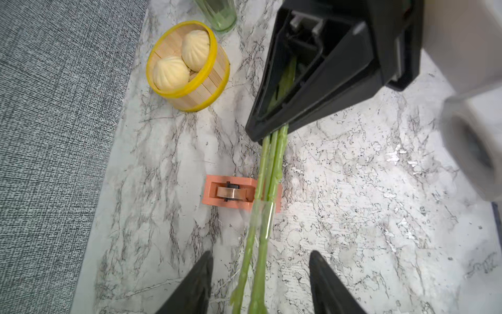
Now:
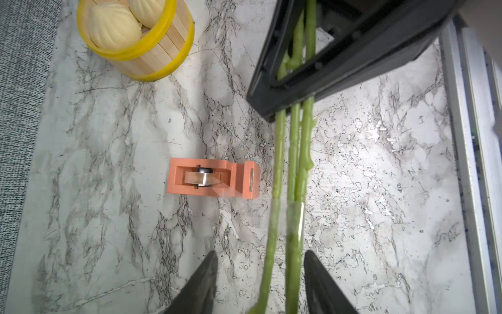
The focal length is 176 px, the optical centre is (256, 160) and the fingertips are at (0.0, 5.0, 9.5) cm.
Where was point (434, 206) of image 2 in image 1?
[465, 233]
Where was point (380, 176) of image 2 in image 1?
[400, 198]
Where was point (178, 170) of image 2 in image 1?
[212, 185]
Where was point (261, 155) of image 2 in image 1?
[283, 174]
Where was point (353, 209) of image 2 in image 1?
[373, 230]
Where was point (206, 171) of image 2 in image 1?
[234, 187]
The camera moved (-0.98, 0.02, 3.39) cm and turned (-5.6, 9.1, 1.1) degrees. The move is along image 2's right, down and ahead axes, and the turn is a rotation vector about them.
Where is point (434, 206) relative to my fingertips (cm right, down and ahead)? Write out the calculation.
Match in image 1: (465, 233)
Lens distortion: small
Corrected for the turn = (465, 233) rotated by (5.6, -9.1, -1.1) degrees = (404, 201)
Disparity in x = 404 − 434 = -30 px
Pixels from centre = 404 − 256 = 148 px
Depth = (focal length × move right − pixels from centre × move ahead) / disparity = (176 × (-0.98) − 148 × 3.39) / (-30) = (-172.48 − 501.72) / (-30) = -674.2 / (-30) = 22.5 cm
Right of the camera ≈ 22.9 cm
Down from the camera ≈ 5.5 cm
Offset = (right, down, depth) − fingertips = (22.9, 5.5, 22.5) − (0.0, 5.0, 9.5) = (22.9, 0.5, 13.0) cm
Between the fingers? no
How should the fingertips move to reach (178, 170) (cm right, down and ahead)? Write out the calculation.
Match in image 1: (212, 185)
Lens distortion: small
Corrected for the turn = (212, 185) rotated by (5.6, -9.1, -1.1) degrees = (182, 170)
Disparity in x = 182 − 178 = 4 px, too small to triangulate
Estimated depth ≈ 22.3 cm
Right of the camera = (x − centre x) × depth / focal length = (178 − 256) × 22.3 / 176 = -9.9 cm
Down from the camera = (y − centre y) × depth / focal length = (170 − 160) × 22.3 / 176 = 1.3 cm
Offset = (right, down, depth) − fingertips = (-9.9, 1.3, 22.3) − (0.0, 5.0, 9.5) = (-9.9, -3.7, 12.8) cm
Between the fingers? no
